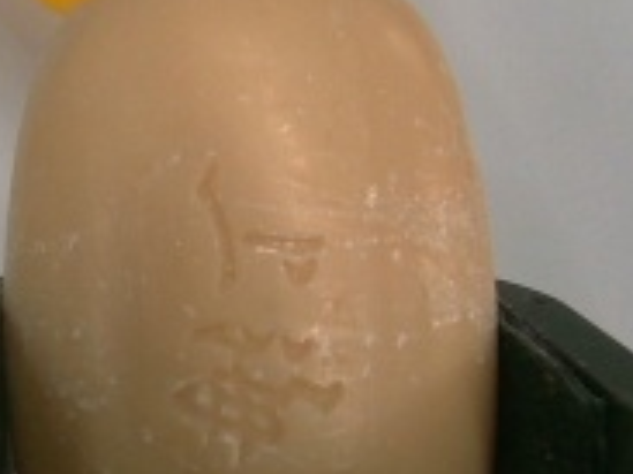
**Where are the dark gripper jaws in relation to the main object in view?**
On either side of it

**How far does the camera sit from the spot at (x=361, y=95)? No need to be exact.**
3 inches

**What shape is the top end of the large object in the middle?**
Its top end is smoothly rounded, like a dome.

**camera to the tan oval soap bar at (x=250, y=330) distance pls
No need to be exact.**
3 inches

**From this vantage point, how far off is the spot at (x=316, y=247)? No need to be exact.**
3 inches

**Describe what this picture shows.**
A close-up of a tan, soap-like bar with worn markings pressed into its surface, with dark gripper parts at its edges and a plain grey background.

